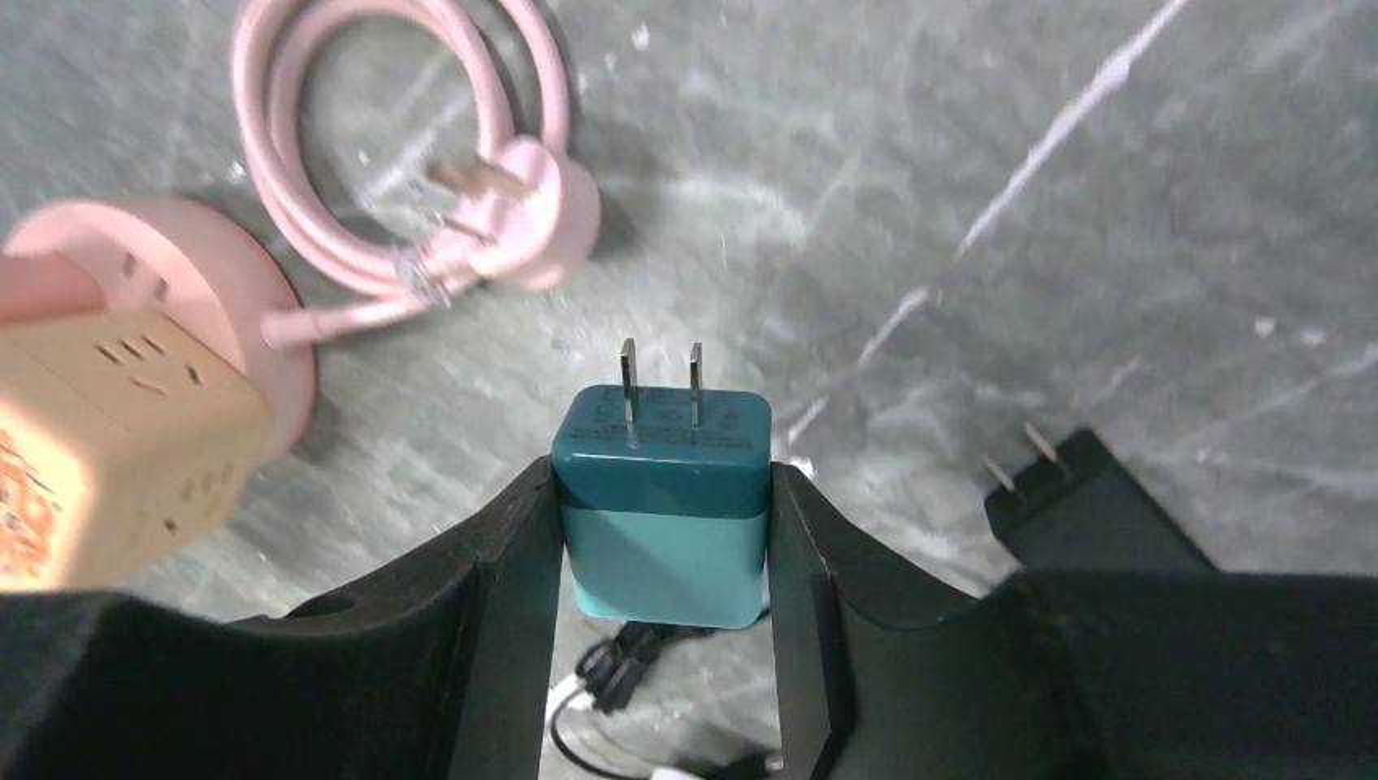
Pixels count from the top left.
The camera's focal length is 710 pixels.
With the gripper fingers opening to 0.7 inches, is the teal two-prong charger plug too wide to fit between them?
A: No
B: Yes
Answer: B: Yes
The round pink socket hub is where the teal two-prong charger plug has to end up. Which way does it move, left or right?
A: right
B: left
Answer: B: left
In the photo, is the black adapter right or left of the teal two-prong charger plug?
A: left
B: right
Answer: B: right
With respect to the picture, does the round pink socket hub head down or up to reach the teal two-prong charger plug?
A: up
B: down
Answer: B: down
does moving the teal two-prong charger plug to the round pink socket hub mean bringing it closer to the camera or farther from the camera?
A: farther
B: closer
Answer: A: farther
